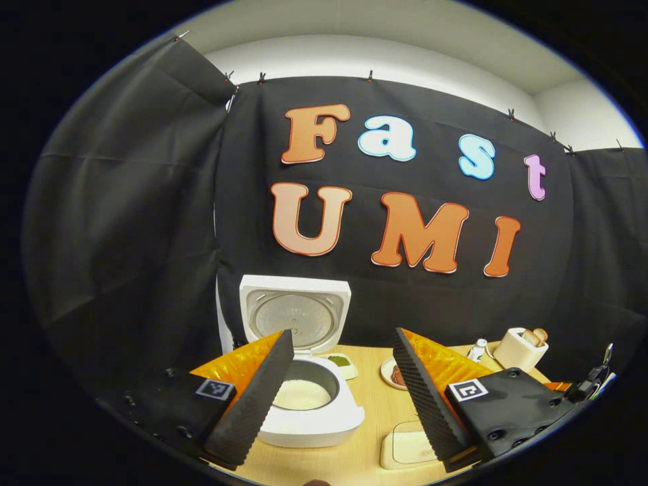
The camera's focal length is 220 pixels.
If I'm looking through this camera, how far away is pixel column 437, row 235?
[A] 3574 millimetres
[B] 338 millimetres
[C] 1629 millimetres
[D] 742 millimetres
D

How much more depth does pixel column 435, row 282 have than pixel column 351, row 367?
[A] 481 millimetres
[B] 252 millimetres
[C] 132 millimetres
C

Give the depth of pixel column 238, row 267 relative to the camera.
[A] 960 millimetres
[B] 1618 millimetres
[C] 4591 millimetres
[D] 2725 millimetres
A

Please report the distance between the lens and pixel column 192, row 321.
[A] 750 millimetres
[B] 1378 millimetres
A

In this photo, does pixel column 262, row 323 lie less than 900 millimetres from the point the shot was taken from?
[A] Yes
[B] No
A

